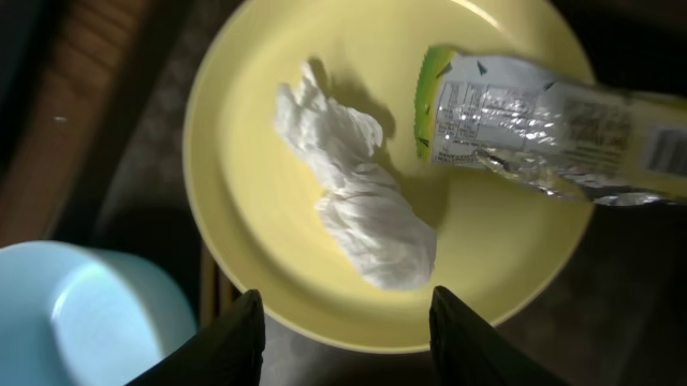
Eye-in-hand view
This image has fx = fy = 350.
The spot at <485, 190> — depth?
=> That's 16.6 cm.
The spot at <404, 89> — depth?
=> That's 17.0 cm.
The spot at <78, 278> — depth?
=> That's 19.5 cm.
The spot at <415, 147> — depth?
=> That's 17.0 cm.
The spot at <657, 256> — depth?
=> That's 15.7 cm.
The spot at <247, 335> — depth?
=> That's 8.4 cm.
